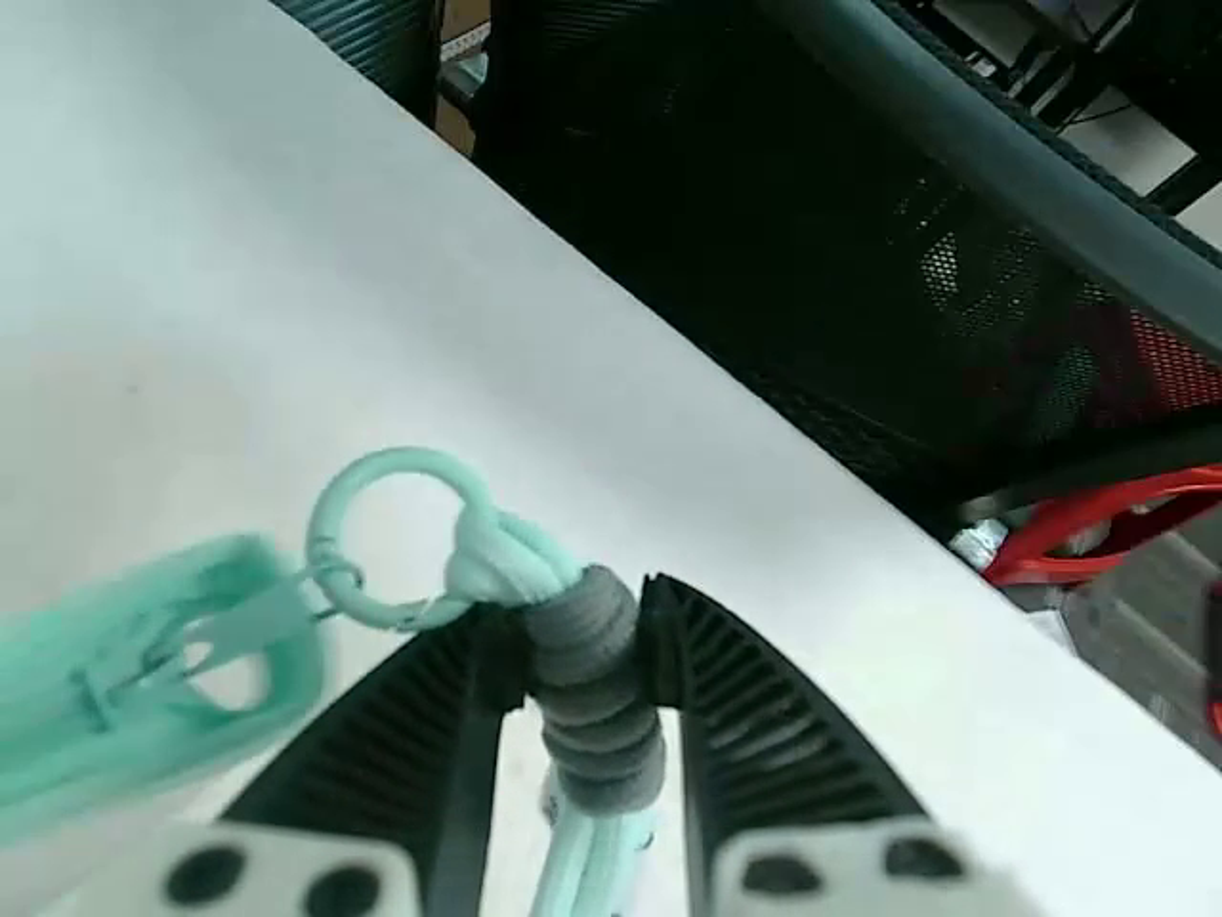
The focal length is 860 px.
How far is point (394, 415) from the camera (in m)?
0.361
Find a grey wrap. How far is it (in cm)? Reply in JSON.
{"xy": [600, 721], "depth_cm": 12.5}
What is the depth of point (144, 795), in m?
0.267
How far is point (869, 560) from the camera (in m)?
0.419
